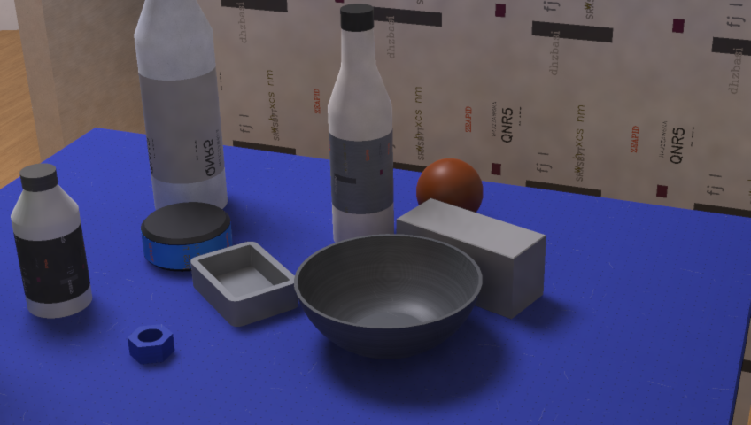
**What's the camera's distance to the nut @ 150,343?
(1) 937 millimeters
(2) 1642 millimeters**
1

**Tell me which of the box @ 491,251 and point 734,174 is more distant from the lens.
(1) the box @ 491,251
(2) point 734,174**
2

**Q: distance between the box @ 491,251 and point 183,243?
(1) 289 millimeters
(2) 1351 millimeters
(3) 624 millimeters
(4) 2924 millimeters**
1

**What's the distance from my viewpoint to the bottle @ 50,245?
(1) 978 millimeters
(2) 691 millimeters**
1

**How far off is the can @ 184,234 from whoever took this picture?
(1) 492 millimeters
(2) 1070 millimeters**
2

